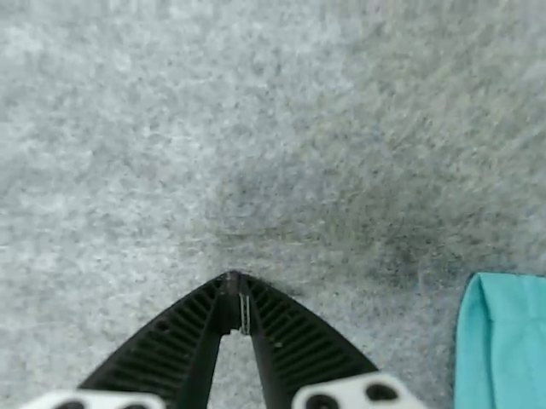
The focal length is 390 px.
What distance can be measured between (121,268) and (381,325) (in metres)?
0.09

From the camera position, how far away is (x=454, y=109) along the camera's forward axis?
10.3 centimetres

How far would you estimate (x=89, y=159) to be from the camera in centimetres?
10.8

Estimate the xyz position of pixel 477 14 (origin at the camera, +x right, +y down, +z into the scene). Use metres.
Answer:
(0.052, -0.045, 0.095)

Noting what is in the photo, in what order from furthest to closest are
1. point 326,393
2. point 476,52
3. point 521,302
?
point 521,302 > point 476,52 > point 326,393

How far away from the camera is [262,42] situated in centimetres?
9.7

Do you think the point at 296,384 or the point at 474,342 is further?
the point at 474,342

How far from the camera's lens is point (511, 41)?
9.7 cm

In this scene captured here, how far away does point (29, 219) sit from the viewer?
0.11 metres

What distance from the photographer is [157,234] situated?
11.6 cm

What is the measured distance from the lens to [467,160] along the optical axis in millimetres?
108

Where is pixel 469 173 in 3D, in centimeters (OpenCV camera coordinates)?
(5.7, -0.7, 10.9)

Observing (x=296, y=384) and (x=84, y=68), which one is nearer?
(x=296, y=384)

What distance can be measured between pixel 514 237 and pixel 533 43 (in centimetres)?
5.4

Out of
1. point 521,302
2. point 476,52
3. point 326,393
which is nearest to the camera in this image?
point 326,393

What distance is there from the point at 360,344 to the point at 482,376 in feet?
0.13

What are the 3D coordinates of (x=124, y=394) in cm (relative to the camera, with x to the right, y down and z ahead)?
(-2.7, 3.7, 7.4)

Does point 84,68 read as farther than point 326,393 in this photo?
Yes

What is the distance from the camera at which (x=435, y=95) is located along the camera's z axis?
0.10 metres

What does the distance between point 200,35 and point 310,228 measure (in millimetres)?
60

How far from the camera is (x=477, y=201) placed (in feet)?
0.37

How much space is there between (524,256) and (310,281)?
0.07m

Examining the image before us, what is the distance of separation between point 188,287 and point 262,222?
0.03 metres
